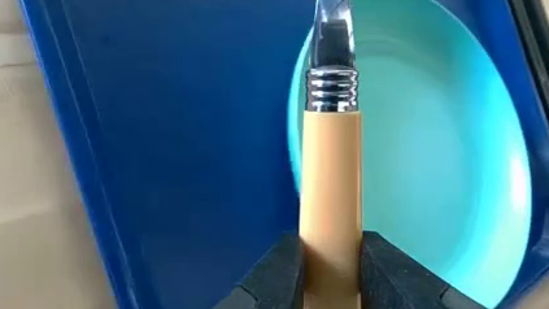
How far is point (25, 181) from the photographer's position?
7.94 inches

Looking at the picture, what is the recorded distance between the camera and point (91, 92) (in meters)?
0.23

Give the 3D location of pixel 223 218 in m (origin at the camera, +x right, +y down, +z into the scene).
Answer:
(-0.029, 0.038, 0.245)

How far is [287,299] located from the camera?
68 mm

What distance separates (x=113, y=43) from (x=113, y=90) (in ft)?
0.09

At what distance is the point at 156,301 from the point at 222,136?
10.1cm

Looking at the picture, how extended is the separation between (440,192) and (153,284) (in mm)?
241

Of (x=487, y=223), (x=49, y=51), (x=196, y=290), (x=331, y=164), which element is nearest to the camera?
(x=331, y=164)

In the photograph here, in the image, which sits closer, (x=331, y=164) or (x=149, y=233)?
(x=331, y=164)

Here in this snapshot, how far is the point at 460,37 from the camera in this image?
357 millimetres

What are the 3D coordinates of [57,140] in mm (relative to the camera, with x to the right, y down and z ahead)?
(-107, -6, 213)

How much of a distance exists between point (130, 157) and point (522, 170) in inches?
12.74

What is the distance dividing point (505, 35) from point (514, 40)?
1.1cm

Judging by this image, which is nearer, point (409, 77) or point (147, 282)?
point (147, 282)

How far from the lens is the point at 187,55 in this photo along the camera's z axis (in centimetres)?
25.9

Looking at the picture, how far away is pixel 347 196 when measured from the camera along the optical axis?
0.09 meters

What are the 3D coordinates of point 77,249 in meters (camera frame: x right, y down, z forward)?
(-0.096, 0.047, 0.206)

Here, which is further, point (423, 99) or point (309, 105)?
point (423, 99)

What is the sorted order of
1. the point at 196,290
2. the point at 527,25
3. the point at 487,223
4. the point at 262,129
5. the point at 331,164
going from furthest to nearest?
1. the point at 527,25
2. the point at 487,223
3. the point at 262,129
4. the point at 196,290
5. the point at 331,164

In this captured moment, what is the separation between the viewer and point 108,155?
0.22m

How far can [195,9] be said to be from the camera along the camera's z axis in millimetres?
269

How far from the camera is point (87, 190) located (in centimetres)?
19.6

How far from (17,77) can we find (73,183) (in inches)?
2.26
